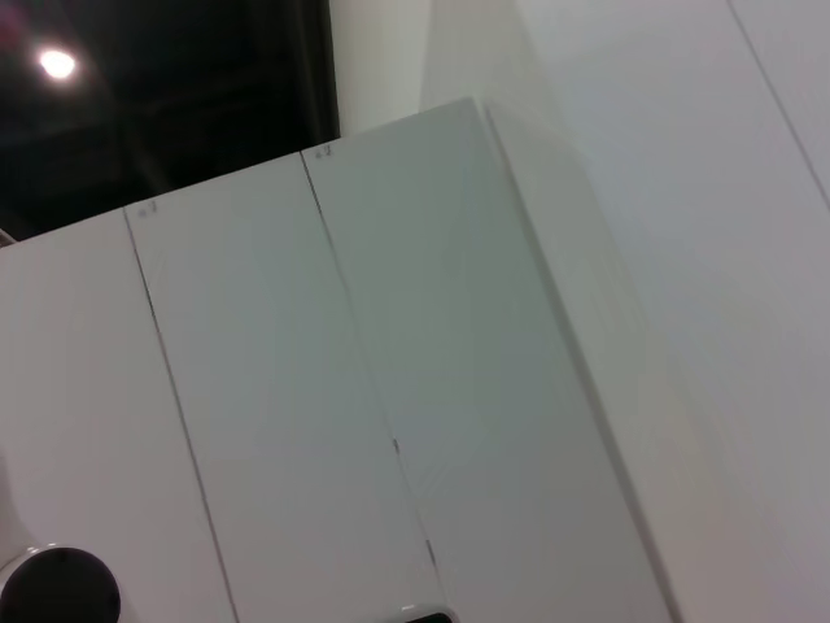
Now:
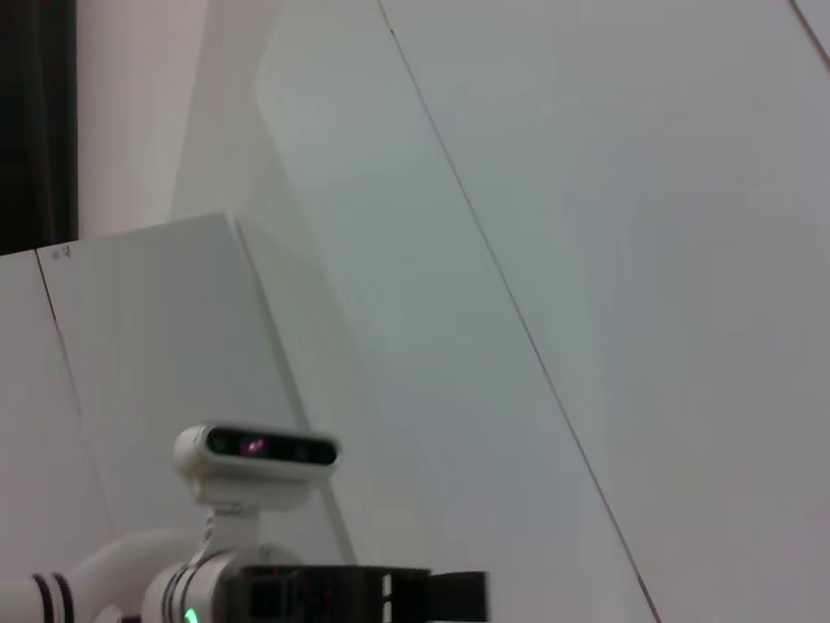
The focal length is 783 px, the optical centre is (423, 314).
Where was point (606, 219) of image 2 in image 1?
out of view
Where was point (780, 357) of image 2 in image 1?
out of view
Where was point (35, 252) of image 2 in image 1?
[300, 153]
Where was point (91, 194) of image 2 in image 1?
[347, 87]
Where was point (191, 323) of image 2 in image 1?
[444, 215]
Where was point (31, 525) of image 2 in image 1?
[316, 407]
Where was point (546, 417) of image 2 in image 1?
out of view
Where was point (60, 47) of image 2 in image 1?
out of view
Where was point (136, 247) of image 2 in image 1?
[389, 141]
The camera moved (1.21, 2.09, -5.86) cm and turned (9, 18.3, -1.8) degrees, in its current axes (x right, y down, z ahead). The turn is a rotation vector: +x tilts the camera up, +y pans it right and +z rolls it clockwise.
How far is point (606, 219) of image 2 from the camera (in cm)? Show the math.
In image 1: out of view, so can't triangulate
Depth: about 63.3 cm
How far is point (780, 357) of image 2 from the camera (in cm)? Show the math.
In image 1: out of view, so can't triangulate
Depth: about 52.1 cm
